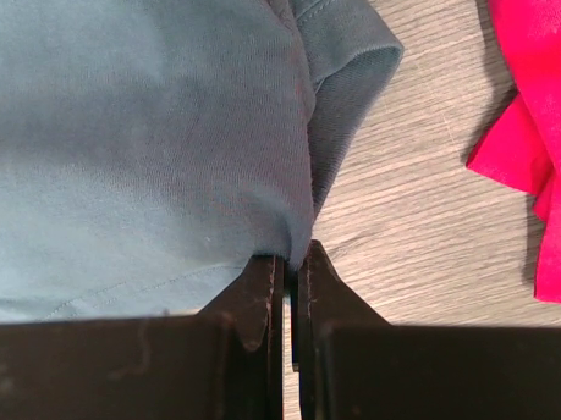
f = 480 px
Q1. Tell me how far into the scene point column 309, row 318 sits, measured from the camera. Roughly is fine. Spell it out.
A1. eighty-three millimetres

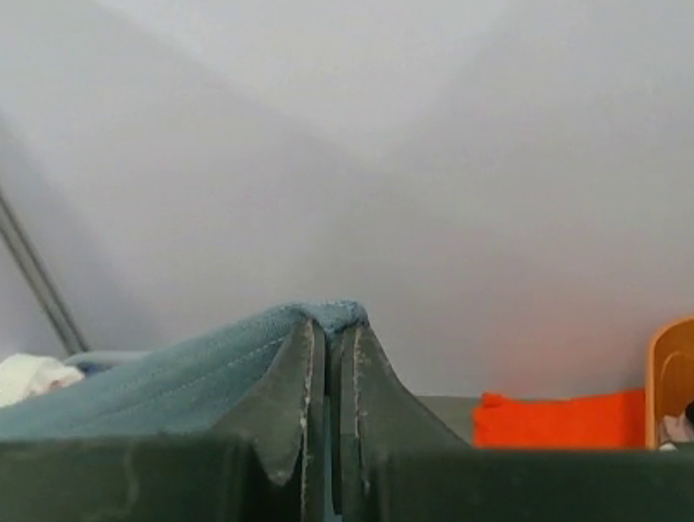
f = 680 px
Q2. Tell me how far into the scene point column 572, row 80 sits, measured from the camera. Roughly is fine. Spell it out.
A2. seven hundred five millimetres

